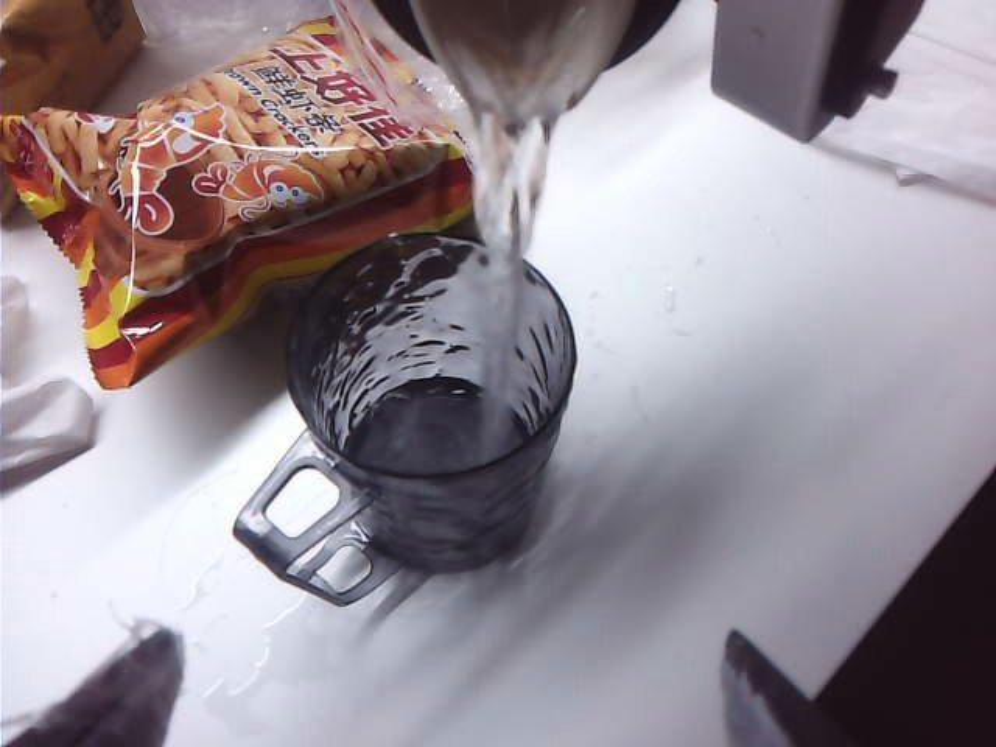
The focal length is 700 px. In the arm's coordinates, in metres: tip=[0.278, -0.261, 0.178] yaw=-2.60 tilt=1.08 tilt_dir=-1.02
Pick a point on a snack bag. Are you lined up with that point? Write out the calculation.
Snack bag: at (235, 173)
Going straight down, the gripper lands: below the image
Gap right in the image ≈ -0.091 m
Gap up in the image ≈ 0.175 m
Image right, in the arm's axes = (cos(yaw), sin(yaw)) = (cos(-2.60), sin(-2.60)) = (-0.857, -0.516)
Image up, in the arm's axes = (-sin(yaw), cos(yaw)) = (0.516, -0.857)
Move = gap right × image right + gap up × image up = -0.091 × (-0.857, -0.516) + 0.175 × (0.516, -0.857) = (0.168, -0.103) m
Target = tip + move = (0.278, -0.261) + (0.168, -0.103) = (0.446, -0.364) m
Distance to move = √(0.168² + (-0.103)²) = 0.197 m
Lined up (within 0.02 m)? 0.197 ≥ 0.02, so no
